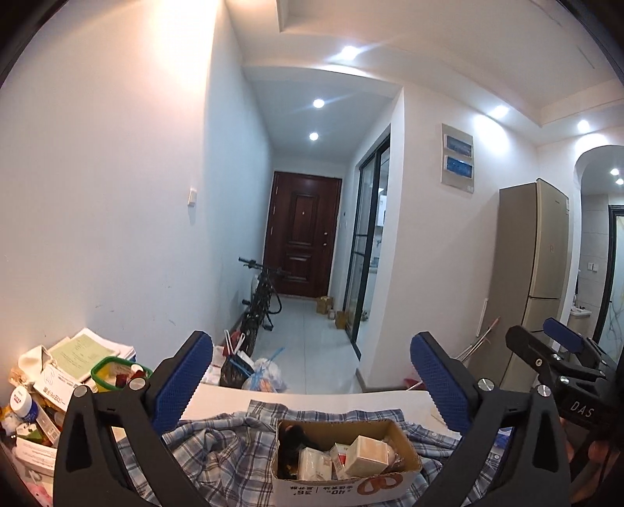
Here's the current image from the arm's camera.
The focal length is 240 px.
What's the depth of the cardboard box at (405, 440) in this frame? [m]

0.29

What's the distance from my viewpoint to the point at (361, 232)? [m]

2.83

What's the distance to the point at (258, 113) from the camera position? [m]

2.20

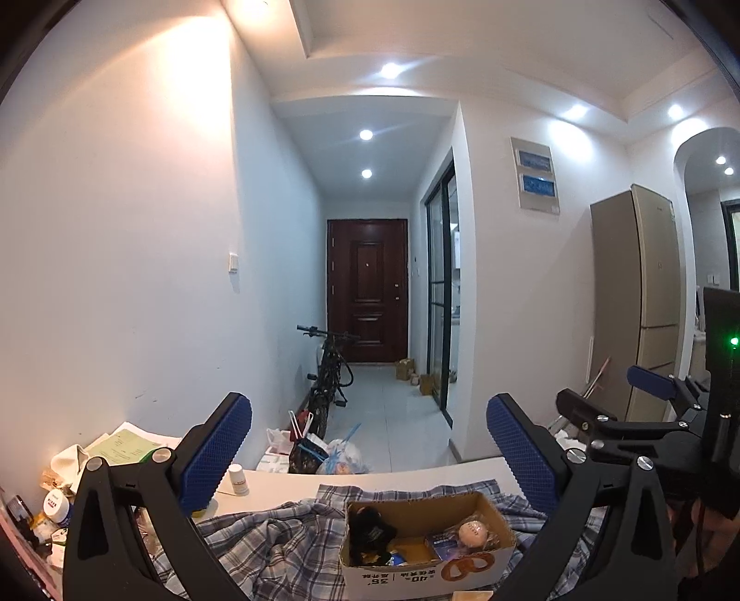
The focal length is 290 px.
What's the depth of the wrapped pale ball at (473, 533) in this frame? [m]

0.28

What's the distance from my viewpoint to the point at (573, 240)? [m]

1.46

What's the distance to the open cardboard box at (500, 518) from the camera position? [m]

0.28

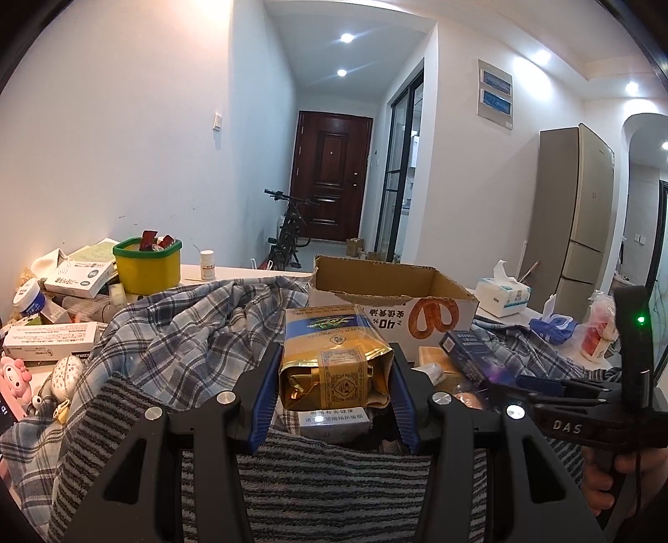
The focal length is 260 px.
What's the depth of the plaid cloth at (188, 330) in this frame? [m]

0.28

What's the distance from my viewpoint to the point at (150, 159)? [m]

0.65

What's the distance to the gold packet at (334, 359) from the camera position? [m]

0.10

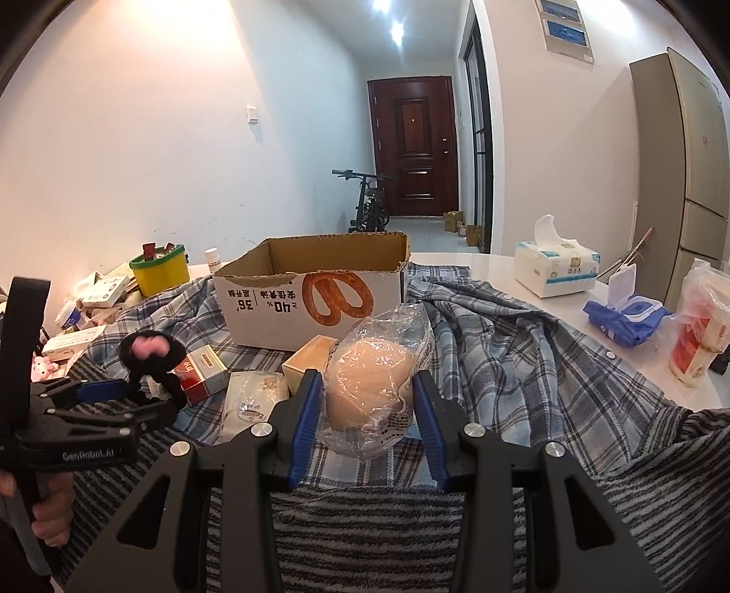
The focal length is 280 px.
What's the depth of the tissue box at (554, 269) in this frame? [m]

0.34

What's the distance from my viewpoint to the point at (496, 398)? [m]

0.19

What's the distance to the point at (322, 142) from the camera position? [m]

1.99

